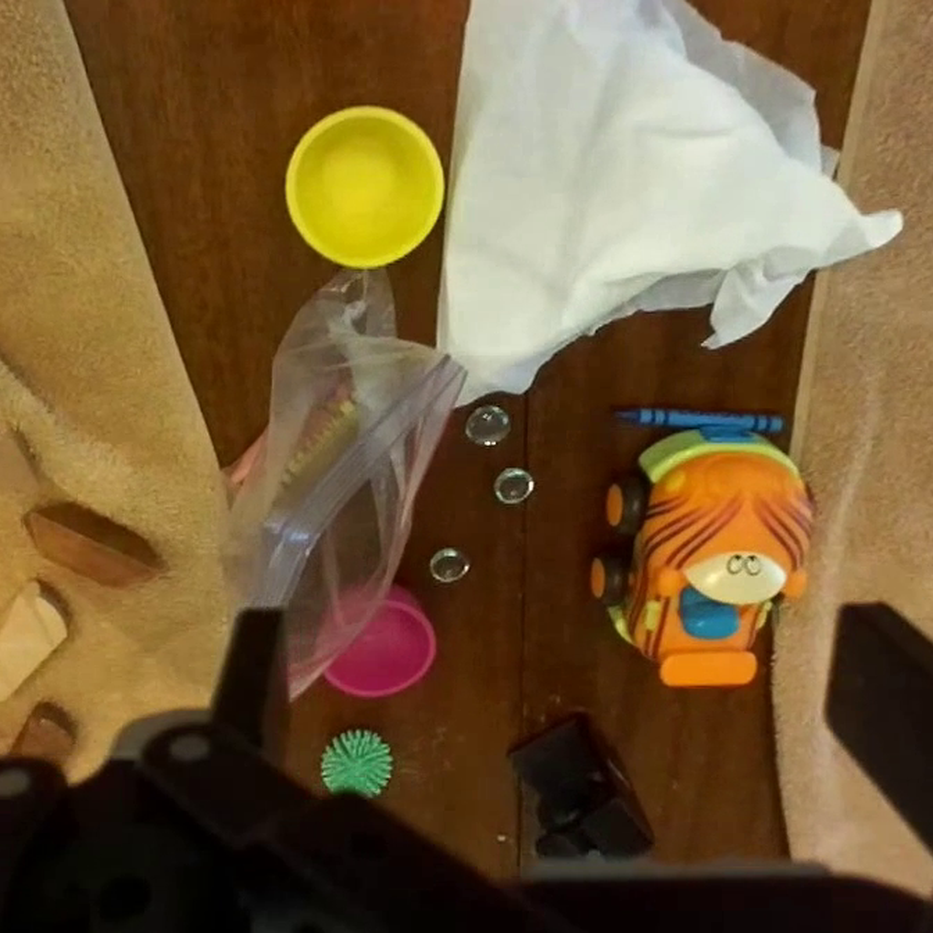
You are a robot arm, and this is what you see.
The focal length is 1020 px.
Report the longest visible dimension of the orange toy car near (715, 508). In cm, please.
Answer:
Somewhere around 12.6 centimeters.
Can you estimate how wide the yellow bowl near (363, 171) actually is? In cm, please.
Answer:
It's about 6.0 centimeters across.
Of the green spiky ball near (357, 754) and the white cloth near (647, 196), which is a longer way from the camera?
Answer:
The green spiky ball is the more distant one.
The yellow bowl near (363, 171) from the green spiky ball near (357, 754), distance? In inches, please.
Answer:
The distance is about 12.2 inches.
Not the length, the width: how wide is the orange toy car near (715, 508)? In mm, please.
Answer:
80 millimeters wide.
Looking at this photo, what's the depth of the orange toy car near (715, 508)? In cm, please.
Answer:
The depth is 45.7 centimeters.
